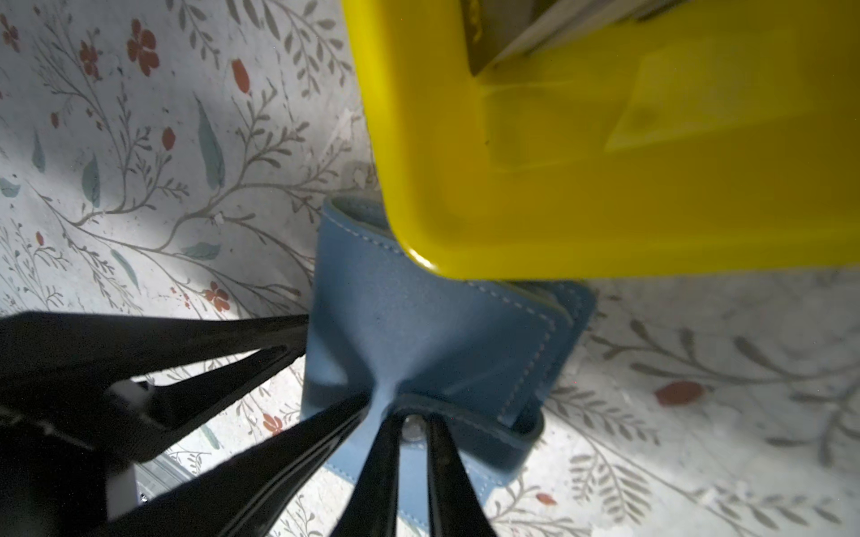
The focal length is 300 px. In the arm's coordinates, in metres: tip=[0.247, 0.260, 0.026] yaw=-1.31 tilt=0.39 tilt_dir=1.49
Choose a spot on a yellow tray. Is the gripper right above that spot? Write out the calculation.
Yellow tray: pixel (658, 148)
Spot straight below the gripper: (438, 392)
Gap right in the picture ≈ 0.049 m
Gap up in the picture ≈ 0.080 m
Picture right, in the arm's axes = (cos(yaw), sin(yaw)) = (cos(-1.31), sin(-1.31)) = (0.258, -0.966)
Picture up, in the arm's axes = (-sin(yaw), cos(yaw)) = (0.966, 0.258)
Move = gap right × picture right + gap up × picture up = 0.049 × (0.258, -0.966) + 0.080 × (0.966, 0.258) = (0.090, -0.027) m
New position = tip + move = (0.247, 0.260) + (0.090, -0.027) = (0.337, 0.233) m
Distance to move = √(0.090² + (-0.027)²) = 0.094 m
Lined up (within 0.02 m)? 0.094 ≥ 0.02, so no
